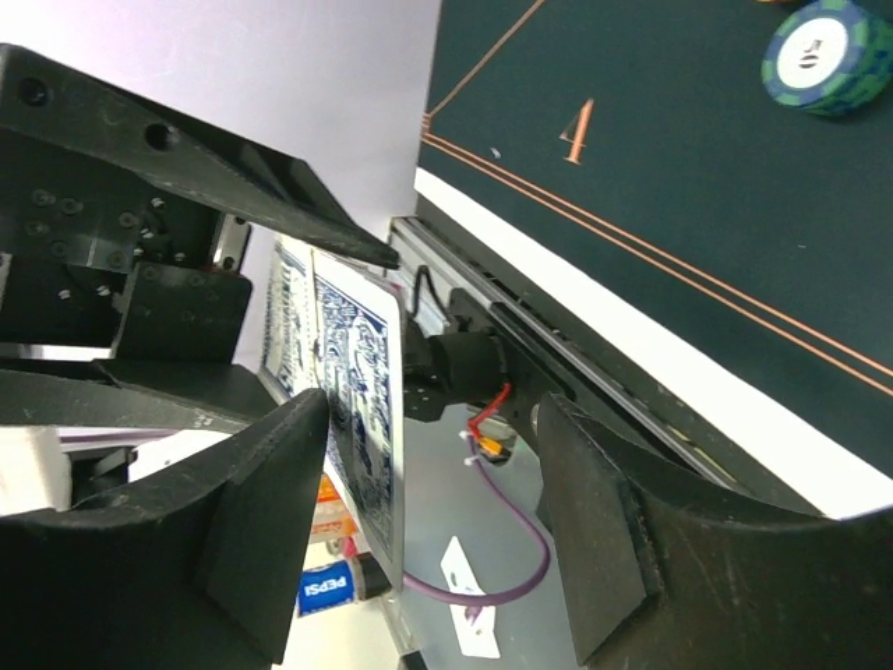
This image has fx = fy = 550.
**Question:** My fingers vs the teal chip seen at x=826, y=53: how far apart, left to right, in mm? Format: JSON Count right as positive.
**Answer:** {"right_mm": 157}

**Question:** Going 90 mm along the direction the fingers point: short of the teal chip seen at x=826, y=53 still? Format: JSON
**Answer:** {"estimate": true}

